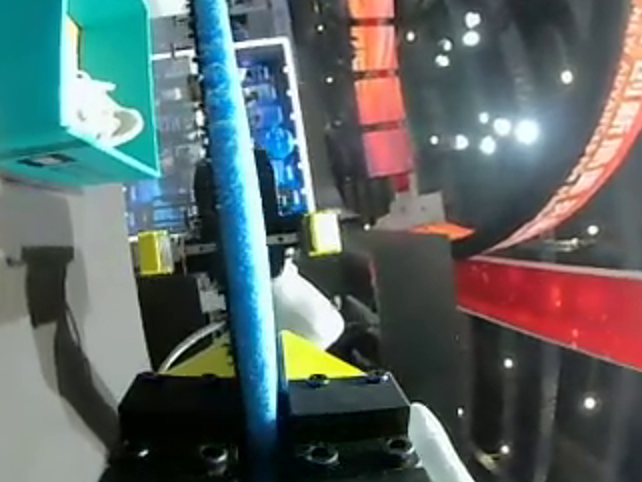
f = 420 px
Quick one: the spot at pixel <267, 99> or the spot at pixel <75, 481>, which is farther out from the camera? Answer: the spot at pixel <267, 99>
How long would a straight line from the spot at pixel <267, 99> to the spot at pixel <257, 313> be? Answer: approximately 630.5 centimeters
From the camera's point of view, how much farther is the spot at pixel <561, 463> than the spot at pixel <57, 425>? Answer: approximately 420.7 centimeters
